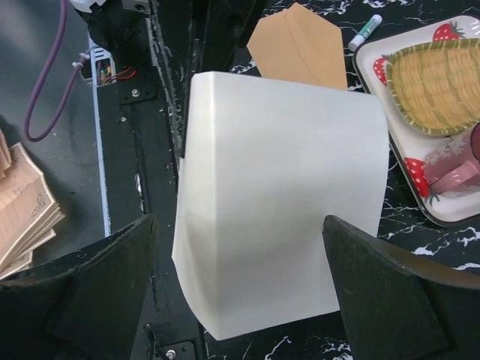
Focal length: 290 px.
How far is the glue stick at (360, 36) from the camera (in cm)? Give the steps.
Actual span ≈ 8.8 cm
Edge pixels: (350, 49), (380, 15)
Span in pixels = √((380 - 350)² + (49 - 15)²) = 45 px
Distance from the camera = focal length × actual span / span in pixels = 290 × 8.8 / 45 = 56.7 cm
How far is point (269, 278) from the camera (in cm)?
15.0
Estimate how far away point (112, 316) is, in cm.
9.8
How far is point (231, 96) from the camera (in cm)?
12.5
